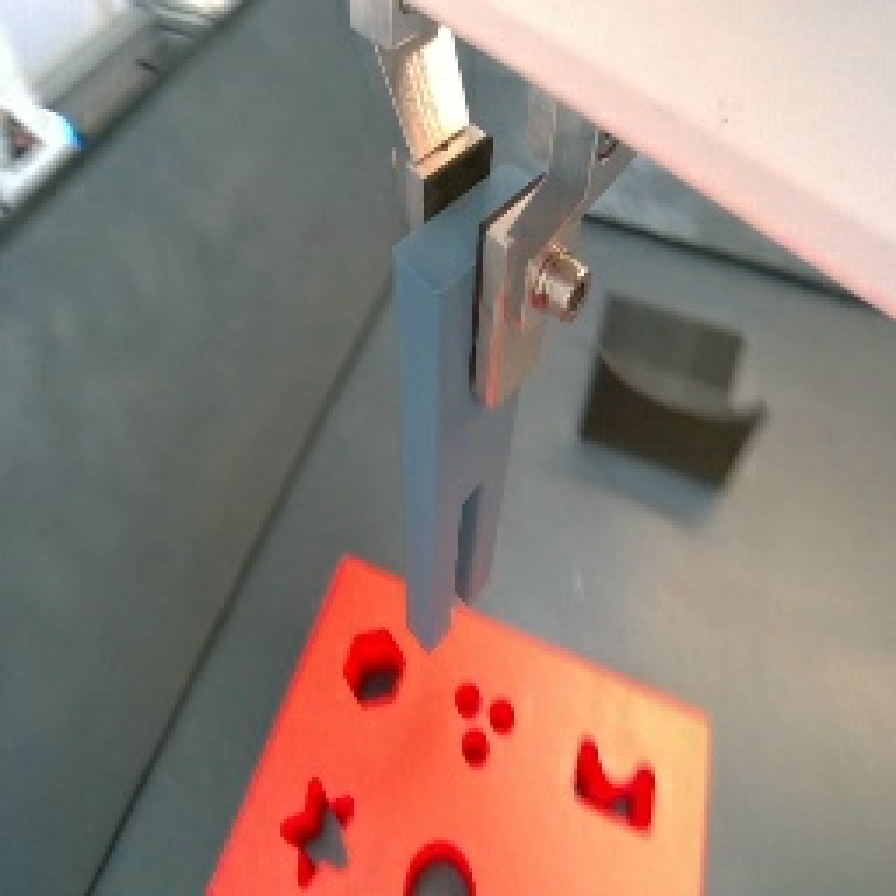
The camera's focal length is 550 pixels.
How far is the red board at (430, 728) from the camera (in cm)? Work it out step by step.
Real span ≈ 24.2 cm
Edge pixels: (274, 728), (705, 728)
Span in the image = 705 − 274 = 431 px
Distance from the camera = focal length × real span / span in the image = 550 × 24.2 / 431 = 30.9 cm
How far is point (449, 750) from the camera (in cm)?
30.1
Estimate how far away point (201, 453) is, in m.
0.388
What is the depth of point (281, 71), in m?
0.480
